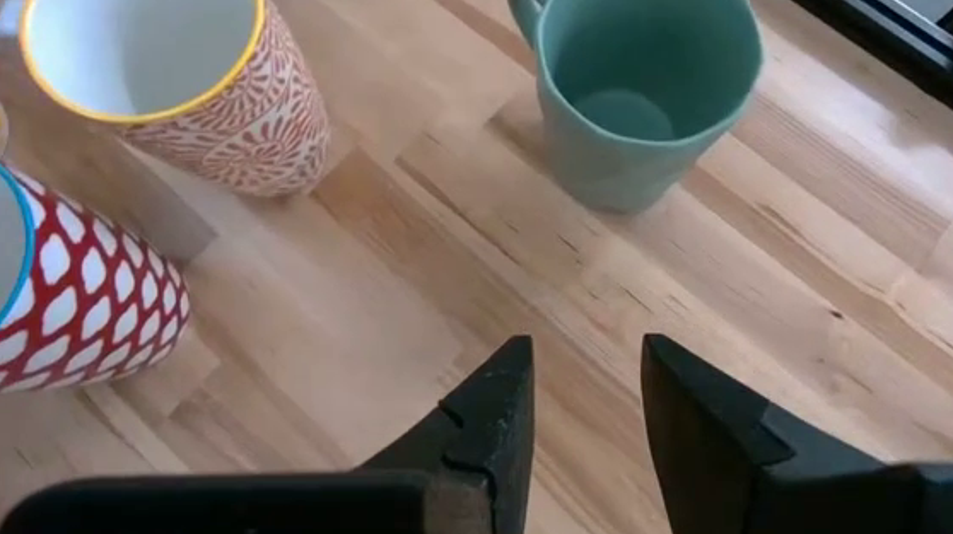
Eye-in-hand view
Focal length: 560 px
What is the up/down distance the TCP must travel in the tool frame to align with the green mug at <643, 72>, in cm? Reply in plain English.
Jog 4.8 cm up.
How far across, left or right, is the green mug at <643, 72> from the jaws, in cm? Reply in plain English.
Just about 4.1 cm right.
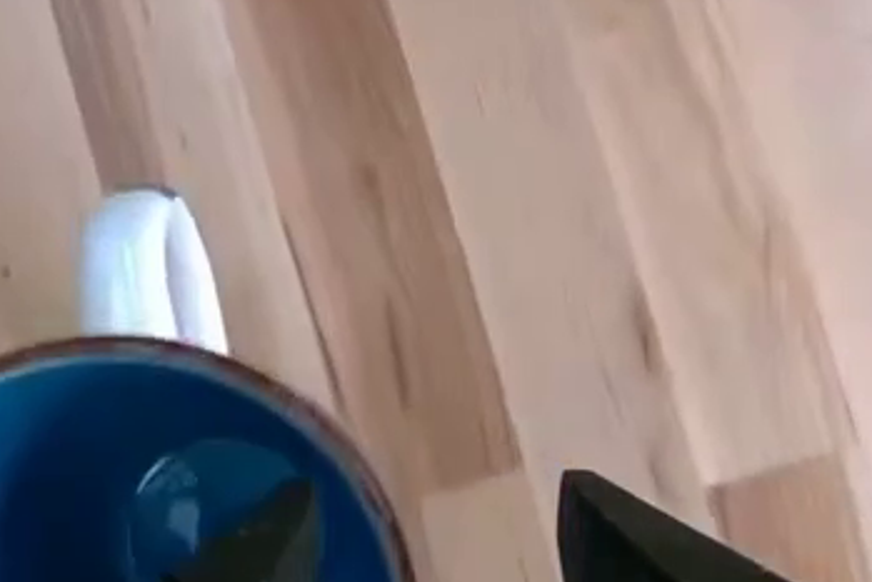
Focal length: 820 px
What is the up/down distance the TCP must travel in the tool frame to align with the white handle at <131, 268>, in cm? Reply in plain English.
Jog 2.4 cm up.
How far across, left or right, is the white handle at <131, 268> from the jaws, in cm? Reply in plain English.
Just about 5.0 cm left.
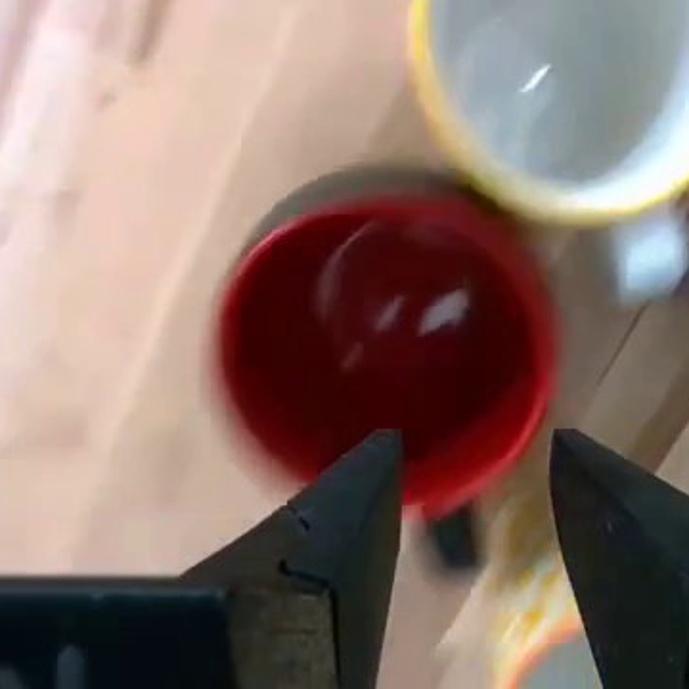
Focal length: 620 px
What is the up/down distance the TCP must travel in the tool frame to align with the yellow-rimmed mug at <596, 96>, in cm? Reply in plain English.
Jog 6.6 cm up.
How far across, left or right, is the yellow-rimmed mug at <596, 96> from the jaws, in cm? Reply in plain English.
Just about 5.4 cm right.
